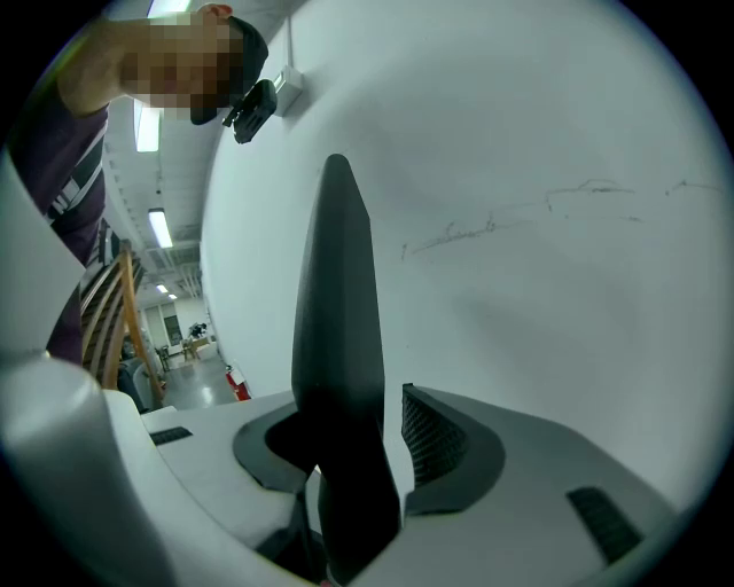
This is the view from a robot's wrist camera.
What depth does the camera see the spot at <474, 291> at? -> 13.3 centimetres from the camera.
Need the farther of the spot at <514, 349> and the spot at <224, 172> from the camera. -> Looks like the spot at <224, 172>.
What is the distance between the spot at <514, 349> and the spot at <484, 335>, measured point to point? -> Looks like 2.9 centimetres.
Depth-wise, the spot at <458, 186> or the spot at <473, 391>: which comes first? -> That would be the spot at <458, 186>.
distance the spot at <224, 172> and the spot at <474, 291> -> ~97.8 centimetres
What is the depth value of the spot at <484, 335>? -> It's roughly 13.3 centimetres from the lens.
Camera-to-spot at <506, 287> range? -> I'd say 11.6 centimetres.
